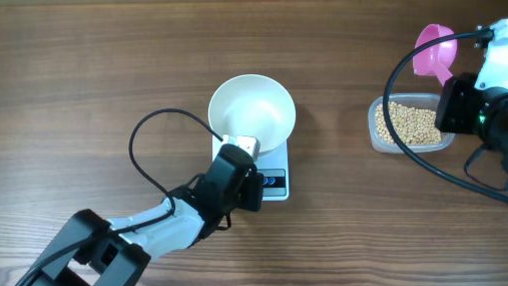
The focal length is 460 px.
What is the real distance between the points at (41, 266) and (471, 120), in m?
0.491
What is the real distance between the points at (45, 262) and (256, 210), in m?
0.422
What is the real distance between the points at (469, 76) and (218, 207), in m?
0.378
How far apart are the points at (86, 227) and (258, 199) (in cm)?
39.1
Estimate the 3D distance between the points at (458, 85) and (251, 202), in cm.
39.5
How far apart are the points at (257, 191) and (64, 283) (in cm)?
41.0
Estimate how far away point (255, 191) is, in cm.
80.5
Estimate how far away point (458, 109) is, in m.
0.533
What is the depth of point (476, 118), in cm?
50.5
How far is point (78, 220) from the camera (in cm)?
47.1
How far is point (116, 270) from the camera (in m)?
0.455
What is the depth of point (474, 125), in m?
0.512
